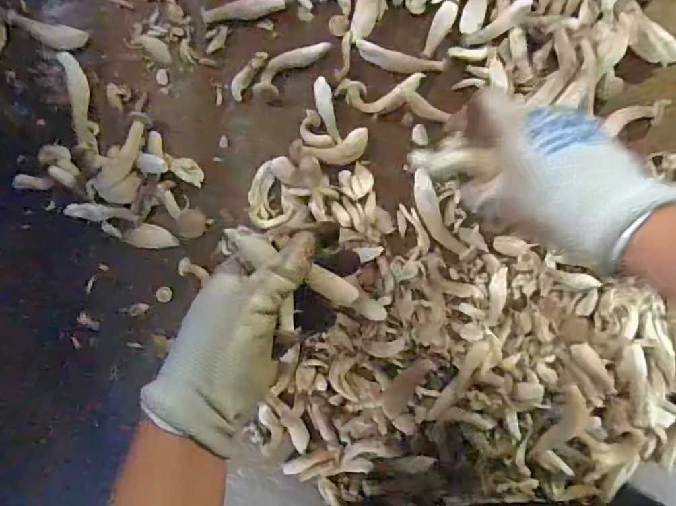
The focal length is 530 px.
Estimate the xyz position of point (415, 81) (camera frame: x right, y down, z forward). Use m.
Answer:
(0.063, -0.141, 0.431)

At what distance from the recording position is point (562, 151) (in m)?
0.28

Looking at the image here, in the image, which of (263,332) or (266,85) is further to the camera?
(266,85)

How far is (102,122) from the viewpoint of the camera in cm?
46.6

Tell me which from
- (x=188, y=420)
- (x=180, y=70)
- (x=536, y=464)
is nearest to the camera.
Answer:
(x=188, y=420)

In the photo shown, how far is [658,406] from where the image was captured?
38.7 centimetres

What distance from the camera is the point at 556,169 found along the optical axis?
283 millimetres

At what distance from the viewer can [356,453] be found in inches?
16.73

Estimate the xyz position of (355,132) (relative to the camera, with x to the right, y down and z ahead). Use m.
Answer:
(0.015, -0.099, 0.435)

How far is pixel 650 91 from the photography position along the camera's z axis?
1.353 ft

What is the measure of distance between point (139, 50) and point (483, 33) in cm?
29.3

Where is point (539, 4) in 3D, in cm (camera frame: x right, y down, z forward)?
(15.7, -19.4, 41.0)

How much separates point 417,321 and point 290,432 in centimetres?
14.0

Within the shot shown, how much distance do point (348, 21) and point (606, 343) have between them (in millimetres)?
327

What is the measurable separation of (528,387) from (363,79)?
28.0 cm

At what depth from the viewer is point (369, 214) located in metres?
0.44

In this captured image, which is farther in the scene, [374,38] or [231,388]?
[374,38]

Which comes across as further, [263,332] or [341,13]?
[341,13]

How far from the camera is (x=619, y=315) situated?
0.39 metres

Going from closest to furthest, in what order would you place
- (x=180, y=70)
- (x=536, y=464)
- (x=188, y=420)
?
1. (x=188, y=420)
2. (x=536, y=464)
3. (x=180, y=70)

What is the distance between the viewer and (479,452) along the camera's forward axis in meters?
0.41

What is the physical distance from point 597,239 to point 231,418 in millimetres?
233

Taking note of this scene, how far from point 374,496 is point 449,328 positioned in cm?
14.7
